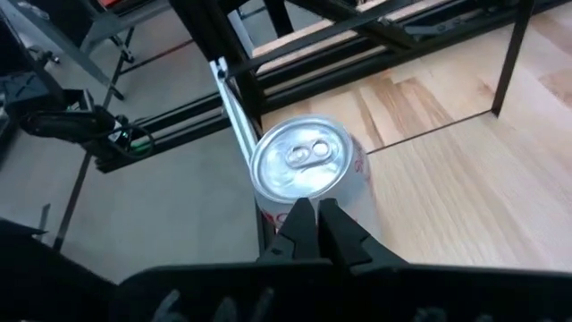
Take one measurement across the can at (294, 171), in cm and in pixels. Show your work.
Real size ≈ 6.0 cm
Edges: (250, 167), (370, 178)
Size in the image = √((370 − 250)² + (178 − 167)²) = 121 px
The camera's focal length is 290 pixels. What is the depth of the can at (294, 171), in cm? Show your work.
Depth = focal length × real size ÷ size in the image = 290 × 6.0 ÷ 121 = 14.4 cm
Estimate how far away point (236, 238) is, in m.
1.33
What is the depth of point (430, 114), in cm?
33.4
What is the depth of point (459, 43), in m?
0.38
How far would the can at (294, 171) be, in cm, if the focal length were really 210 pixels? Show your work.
Depth = focal length × real size ÷ size in the image = 210 × 6.0 ÷ 121 = 10.4 cm
